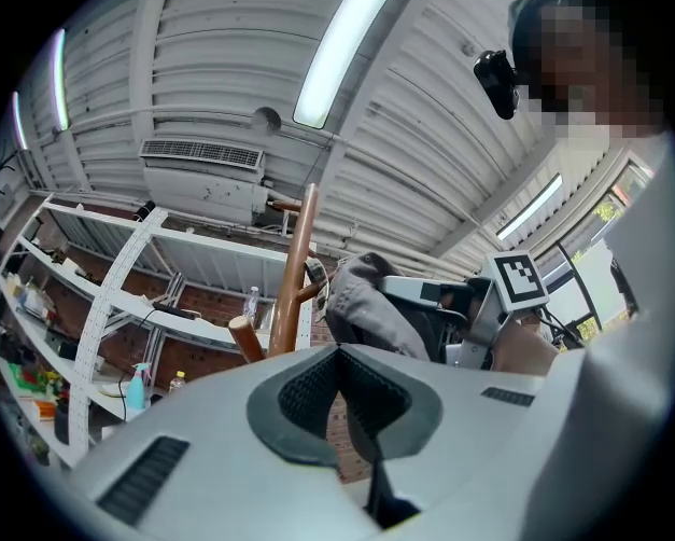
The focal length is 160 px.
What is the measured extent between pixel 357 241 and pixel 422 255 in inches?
32.98

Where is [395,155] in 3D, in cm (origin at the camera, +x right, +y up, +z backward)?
(53.3, 104.3, -124.9)

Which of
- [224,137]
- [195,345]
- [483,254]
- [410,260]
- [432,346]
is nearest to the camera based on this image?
[432,346]

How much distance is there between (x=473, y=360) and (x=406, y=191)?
1.818 m

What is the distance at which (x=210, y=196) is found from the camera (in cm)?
117.0

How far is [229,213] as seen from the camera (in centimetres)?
134.1

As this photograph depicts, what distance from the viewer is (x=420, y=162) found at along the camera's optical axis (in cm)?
127.9

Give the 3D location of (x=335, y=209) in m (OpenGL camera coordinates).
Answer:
(-0.024, 0.689, -1.767)

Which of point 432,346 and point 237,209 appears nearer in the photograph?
point 432,346

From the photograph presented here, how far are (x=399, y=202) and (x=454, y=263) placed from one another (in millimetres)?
1850

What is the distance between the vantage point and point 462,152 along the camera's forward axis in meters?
1.123

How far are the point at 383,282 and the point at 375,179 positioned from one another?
160.2 cm

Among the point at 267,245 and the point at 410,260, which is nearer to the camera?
the point at 267,245

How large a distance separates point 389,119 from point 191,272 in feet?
6.286

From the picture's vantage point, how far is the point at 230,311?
1133mm

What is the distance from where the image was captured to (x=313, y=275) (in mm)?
230

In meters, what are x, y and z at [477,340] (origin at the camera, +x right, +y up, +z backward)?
(0.129, -0.065, -0.117)

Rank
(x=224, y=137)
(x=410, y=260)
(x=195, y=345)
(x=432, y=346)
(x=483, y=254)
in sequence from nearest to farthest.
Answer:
(x=432, y=346) → (x=195, y=345) → (x=224, y=137) → (x=410, y=260) → (x=483, y=254)

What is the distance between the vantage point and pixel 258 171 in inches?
44.84

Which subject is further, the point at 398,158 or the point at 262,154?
the point at 398,158

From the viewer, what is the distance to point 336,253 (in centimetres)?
185.1

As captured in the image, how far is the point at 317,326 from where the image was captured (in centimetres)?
136.7

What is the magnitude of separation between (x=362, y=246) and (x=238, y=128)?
1684 millimetres
